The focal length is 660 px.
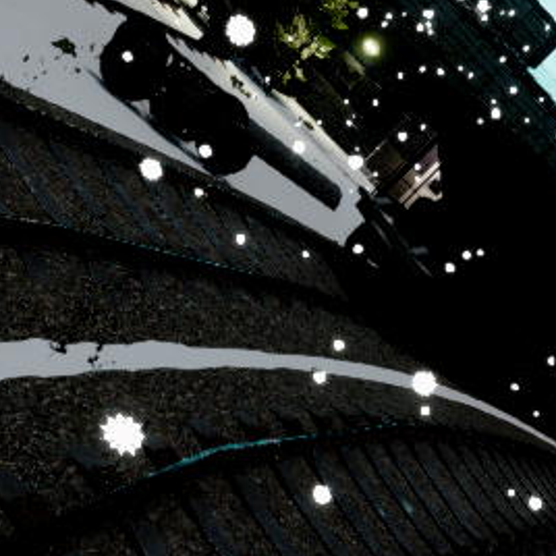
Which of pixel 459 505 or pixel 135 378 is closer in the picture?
pixel 135 378

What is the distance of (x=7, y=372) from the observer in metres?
5.27

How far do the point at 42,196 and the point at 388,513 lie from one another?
5.12 metres

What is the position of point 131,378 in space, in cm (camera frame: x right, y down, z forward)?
(-127, 95, 622)

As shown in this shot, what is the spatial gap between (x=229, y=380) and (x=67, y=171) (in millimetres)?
3116

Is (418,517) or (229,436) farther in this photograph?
(418,517)

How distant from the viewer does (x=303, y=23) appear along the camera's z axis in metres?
25.4

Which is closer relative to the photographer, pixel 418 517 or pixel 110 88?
pixel 418 517

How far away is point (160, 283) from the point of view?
25.5ft

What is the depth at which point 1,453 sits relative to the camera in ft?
14.7

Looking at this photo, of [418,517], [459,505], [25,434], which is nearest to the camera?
[25,434]

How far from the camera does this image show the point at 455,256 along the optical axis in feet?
41.3

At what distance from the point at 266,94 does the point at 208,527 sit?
21207mm

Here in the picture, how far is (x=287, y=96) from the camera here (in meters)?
26.5

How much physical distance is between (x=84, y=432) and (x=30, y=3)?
9.62 metres

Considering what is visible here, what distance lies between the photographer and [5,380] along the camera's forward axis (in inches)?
204

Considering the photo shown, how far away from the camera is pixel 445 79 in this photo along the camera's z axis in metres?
28.2

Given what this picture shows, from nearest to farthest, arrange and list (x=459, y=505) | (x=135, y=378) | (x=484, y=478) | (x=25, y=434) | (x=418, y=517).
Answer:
(x=25, y=434) → (x=135, y=378) → (x=418, y=517) → (x=459, y=505) → (x=484, y=478)

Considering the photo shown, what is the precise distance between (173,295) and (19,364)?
2.57 meters

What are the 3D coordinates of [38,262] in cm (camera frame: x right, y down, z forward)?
(-206, -9, 637)

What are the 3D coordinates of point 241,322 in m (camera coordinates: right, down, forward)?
(-0.40, 0.62, 8.67)

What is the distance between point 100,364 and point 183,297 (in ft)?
7.54

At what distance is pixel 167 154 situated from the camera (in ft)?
38.8
